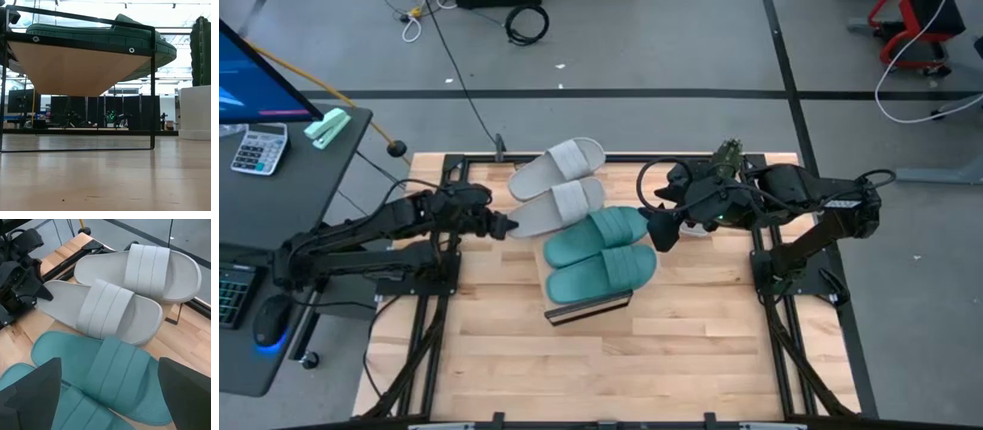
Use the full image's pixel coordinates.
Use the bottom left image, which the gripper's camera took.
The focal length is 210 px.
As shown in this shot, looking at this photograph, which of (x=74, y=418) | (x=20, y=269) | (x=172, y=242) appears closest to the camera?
(x=74, y=418)

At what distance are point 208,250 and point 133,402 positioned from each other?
6.304 ft

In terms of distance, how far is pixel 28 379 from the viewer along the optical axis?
0.075 m

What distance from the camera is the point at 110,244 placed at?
83.67 inches

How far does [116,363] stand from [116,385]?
1.16 inches

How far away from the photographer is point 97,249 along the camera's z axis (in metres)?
0.761

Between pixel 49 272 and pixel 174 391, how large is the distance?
28.28 inches

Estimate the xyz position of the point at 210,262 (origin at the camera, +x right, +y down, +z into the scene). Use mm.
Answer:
(869, -511, 1766)

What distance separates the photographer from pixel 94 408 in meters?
0.280

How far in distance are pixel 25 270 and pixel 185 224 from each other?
213.0 centimetres

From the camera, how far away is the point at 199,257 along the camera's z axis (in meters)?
1.820

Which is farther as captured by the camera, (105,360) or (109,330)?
(109,330)

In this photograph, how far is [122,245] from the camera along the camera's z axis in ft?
6.844

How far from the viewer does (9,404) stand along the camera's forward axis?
57mm

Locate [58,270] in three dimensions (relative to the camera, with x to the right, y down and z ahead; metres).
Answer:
(-0.168, -0.194, 0.737)

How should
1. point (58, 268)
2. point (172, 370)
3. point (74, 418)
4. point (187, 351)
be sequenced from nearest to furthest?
1. point (172, 370)
2. point (74, 418)
3. point (187, 351)
4. point (58, 268)

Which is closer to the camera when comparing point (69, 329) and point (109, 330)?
point (109, 330)

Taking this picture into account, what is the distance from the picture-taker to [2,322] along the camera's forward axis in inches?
24.84

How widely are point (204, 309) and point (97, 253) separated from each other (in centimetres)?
41.4

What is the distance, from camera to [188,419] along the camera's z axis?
82 mm

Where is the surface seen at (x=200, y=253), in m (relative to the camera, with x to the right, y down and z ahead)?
(0.818, -0.611, 1.840)

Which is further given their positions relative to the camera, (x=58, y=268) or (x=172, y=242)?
(x=172, y=242)

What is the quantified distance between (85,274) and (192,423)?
0.399m
